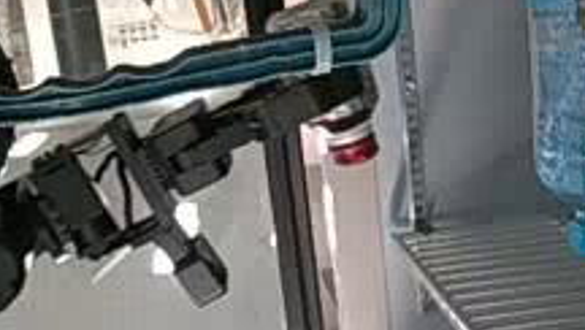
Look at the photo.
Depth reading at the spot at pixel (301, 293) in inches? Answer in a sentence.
The distance from the camera to the spot at pixel (301, 293) is 26.4 inches.
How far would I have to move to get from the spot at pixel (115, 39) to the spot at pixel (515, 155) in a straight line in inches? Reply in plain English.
Straight-line distance, the spot at pixel (115, 39) to the spot at pixel (515, 155): 18.0 inches.
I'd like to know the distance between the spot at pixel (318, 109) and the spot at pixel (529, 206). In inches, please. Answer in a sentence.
Taking depth into account, the spot at pixel (318, 109) and the spot at pixel (529, 206) are 13.8 inches apart.
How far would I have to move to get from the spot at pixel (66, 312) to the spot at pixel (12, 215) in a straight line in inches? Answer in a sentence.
The straight-line distance between the spot at pixel (66, 312) and the spot at pixel (12, 215) is 11.9 inches.
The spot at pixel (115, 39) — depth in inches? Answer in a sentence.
The spot at pixel (115, 39) has a depth from the camera of 25.9 inches.
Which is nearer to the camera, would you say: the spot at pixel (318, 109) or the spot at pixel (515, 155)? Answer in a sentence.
Of the spot at pixel (318, 109) and the spot at pixel (515, 155), the shallower in depth is the spot at pixel (318, 109).
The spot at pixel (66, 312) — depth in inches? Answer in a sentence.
The spot at pixel (66, 312) appears at a camera distance of 28.0 inches.
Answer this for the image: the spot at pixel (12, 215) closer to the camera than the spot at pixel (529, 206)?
yep
